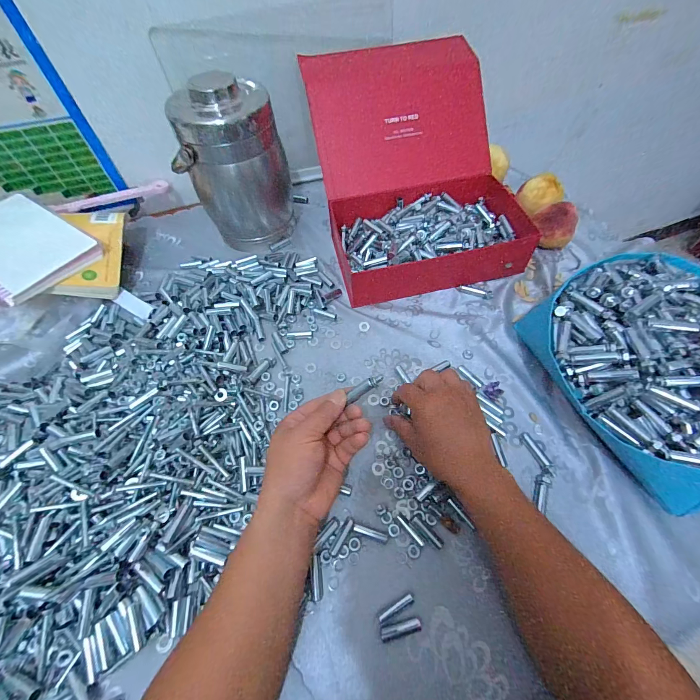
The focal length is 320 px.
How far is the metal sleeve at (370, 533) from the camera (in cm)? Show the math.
Opposite edges: (352, 528), (388, 539)
Physical span ≈ 4.0 cm
Apparent span = √((388 − 352)² + (539 − 528)²) = 38 px
Depth = focal length × physical span / apparent span = 320 × 4.0 / 38 = 33.7 cm
